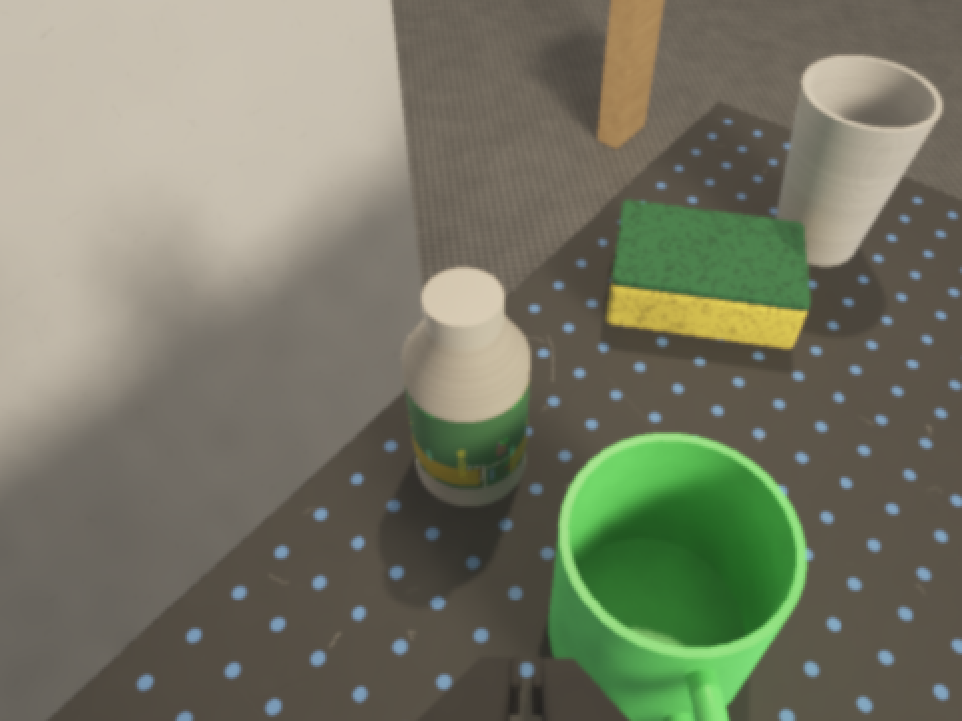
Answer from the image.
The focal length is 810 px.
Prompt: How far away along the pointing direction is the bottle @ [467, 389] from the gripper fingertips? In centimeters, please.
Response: About 15.1 cm

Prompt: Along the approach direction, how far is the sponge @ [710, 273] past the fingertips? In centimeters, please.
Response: About 26.2 cm

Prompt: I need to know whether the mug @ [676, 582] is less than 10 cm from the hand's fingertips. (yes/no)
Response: No

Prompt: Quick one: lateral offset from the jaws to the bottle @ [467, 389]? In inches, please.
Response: 0.9 in left

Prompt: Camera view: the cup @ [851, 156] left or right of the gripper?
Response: Right

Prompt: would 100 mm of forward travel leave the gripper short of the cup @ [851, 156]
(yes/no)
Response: Yes

